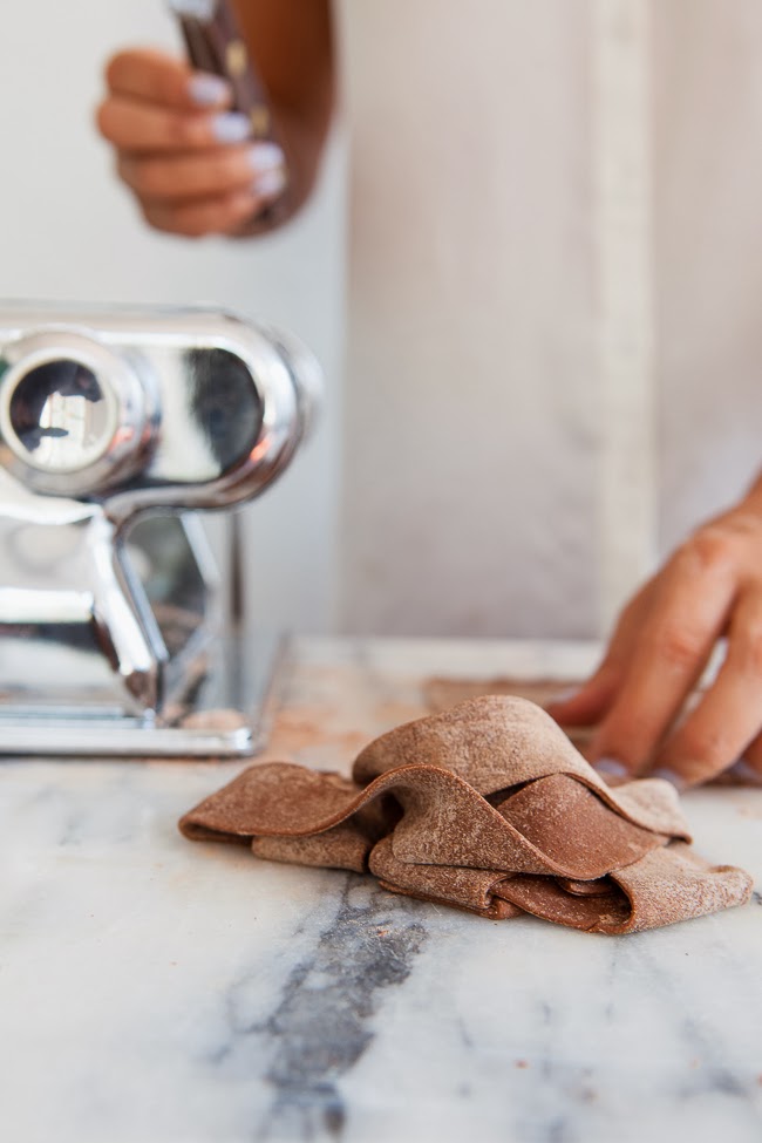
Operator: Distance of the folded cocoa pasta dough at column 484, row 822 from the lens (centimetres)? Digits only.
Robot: 56.6
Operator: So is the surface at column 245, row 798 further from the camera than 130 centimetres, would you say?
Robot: no
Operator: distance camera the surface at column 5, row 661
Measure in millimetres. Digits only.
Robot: 756
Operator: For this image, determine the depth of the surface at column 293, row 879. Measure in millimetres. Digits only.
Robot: 598
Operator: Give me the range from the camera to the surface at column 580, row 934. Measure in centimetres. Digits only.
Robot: 56.2
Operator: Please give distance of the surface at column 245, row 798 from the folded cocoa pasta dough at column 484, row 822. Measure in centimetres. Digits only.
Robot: 10.2
